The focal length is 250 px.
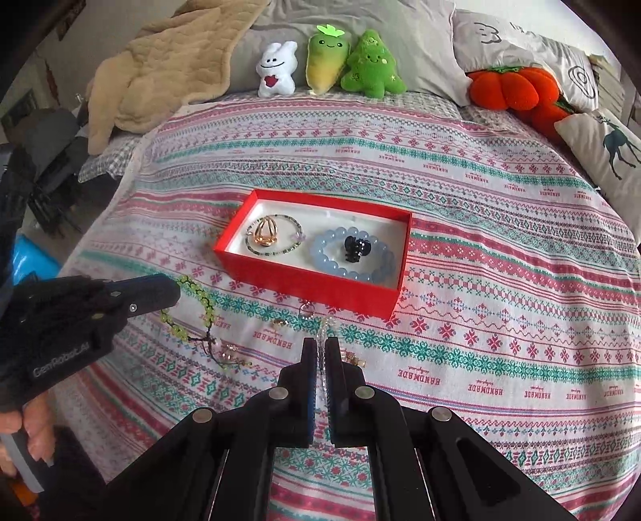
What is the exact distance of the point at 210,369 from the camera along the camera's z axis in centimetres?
22.1

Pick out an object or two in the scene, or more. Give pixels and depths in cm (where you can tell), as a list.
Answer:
- blue bracelet [342, 272]
- red box [304, 280]: 21.7 cm
- green bead bracelet [196, 299]

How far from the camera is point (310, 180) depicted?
32.0cm

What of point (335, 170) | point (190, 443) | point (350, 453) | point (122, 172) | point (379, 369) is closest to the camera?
point (190, 443)

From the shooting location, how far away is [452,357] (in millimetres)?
200

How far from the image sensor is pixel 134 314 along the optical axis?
112 millimetres

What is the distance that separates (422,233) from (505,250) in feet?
0.39

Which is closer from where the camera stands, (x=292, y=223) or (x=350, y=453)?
(x=350, y=453)

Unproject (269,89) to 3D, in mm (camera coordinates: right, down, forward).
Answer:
(-144, -529, 515)

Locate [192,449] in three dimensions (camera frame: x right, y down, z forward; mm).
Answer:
(-37, 47, 51)

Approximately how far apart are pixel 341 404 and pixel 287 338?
164mm

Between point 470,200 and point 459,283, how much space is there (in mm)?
152

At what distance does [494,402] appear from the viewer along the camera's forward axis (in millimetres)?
171

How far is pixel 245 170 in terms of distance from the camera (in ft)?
1.16

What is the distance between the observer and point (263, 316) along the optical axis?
9.71 inches

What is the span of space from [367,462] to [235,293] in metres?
0.21

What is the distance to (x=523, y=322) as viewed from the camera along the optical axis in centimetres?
20.6

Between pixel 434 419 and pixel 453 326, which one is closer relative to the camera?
pixel 434 419
